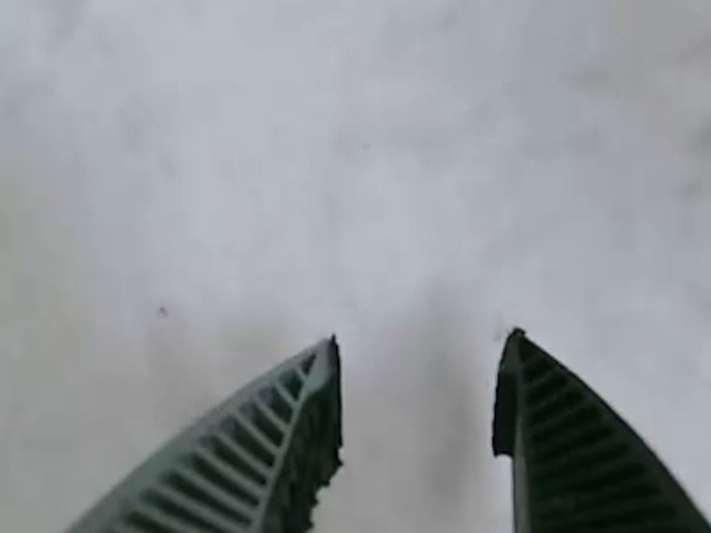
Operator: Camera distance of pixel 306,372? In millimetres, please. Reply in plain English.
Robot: Along the camera's viewing axis, pixel 306,372 is 120 millimetres out.
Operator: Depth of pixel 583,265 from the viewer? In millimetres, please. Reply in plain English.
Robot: The z-distance from the camera to pixel 583,265 is 131 millimetres.
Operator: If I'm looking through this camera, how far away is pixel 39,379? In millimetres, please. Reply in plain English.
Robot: The distance from the camera to pixel 39,379 is 154 millimetres.
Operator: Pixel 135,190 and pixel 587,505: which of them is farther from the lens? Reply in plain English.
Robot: In this photo, of pixel 135,190 and pixel 587,505, the more distant one is pixel 135,190.
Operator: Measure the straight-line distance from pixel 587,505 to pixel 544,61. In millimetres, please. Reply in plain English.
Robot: From pixel 587,505 to pixel 544,61 it is 76 millimetres.
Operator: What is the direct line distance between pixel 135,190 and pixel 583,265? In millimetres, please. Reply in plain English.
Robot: The segment joining pixel 135,190 and pixel 583,265 has a length of 83 millimetres.
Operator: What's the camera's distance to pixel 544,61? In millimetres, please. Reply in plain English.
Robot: The estimated depth of pixel 544,61 from the camera is 135 millimetres.
